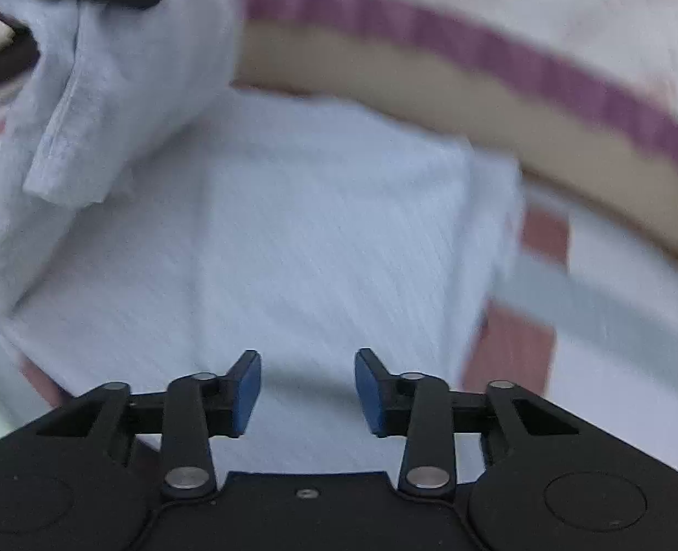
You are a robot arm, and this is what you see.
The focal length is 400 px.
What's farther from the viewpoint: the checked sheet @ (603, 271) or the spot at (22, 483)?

checked sheet @ (603, 271)

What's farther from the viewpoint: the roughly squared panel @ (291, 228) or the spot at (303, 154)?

spot at (303, 154)

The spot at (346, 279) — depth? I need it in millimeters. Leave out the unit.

235

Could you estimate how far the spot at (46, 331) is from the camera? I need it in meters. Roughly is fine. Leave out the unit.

0.19

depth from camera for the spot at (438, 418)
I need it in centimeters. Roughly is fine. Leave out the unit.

8

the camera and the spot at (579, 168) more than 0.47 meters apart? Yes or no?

no

